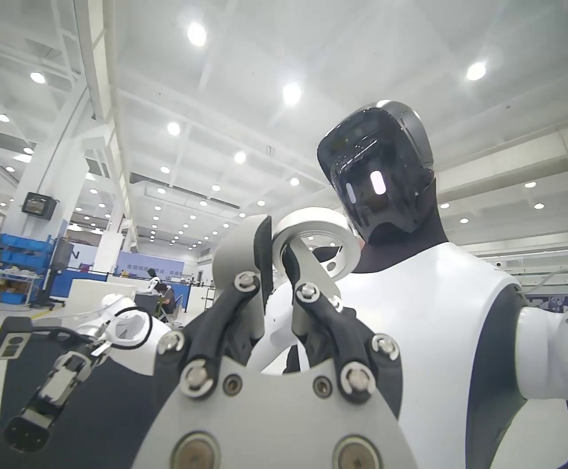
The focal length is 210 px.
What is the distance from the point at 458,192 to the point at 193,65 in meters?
6.624

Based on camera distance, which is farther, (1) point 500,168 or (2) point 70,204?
(2) point 70,204

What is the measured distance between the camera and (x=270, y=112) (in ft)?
14.581

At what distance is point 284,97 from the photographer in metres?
4.125

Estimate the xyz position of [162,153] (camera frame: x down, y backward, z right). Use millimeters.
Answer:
(-2379, -5859, -3222)

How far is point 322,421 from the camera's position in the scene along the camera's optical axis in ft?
0.171

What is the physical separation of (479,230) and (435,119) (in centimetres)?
388.3

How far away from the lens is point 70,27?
328.6 centimetres

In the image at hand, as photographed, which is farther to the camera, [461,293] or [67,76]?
[67,76]

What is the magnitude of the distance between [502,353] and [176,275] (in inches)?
304.82

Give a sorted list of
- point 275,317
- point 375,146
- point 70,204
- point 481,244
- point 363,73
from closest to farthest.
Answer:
1. point 375,146
2. point 275,317
3. point 363,73
4. point 70,204
5. point 481,244

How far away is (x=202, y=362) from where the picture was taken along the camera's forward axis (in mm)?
63

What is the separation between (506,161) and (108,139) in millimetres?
8899

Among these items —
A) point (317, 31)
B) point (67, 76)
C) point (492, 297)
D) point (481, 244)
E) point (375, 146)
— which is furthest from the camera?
point (481, 244)

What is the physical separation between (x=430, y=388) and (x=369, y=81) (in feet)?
15.864

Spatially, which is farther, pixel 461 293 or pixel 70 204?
pixel 70 204

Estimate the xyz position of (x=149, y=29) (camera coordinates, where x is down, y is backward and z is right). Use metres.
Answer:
(-3.612, -3.371, -2.214)

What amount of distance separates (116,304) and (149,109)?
588.5cm

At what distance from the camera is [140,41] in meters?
3.531

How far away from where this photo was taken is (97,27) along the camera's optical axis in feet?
10.656

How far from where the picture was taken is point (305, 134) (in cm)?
481.5

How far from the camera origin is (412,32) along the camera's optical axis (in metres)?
2.953

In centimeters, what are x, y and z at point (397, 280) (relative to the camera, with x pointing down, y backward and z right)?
(5.5, -26.5, 15.3)
